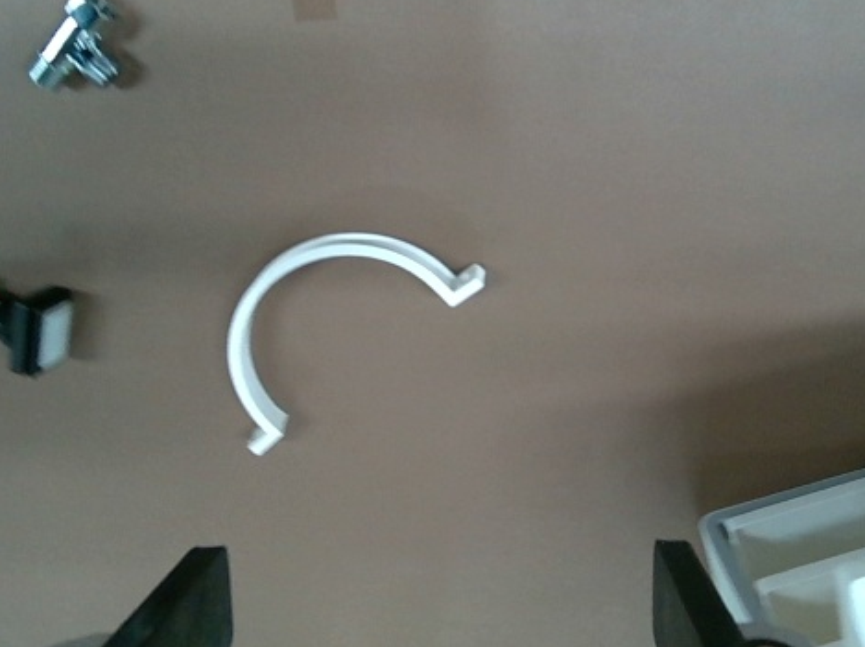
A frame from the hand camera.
The distance separating the white clip @ (454, 288) from the fingertips is 12 inches.
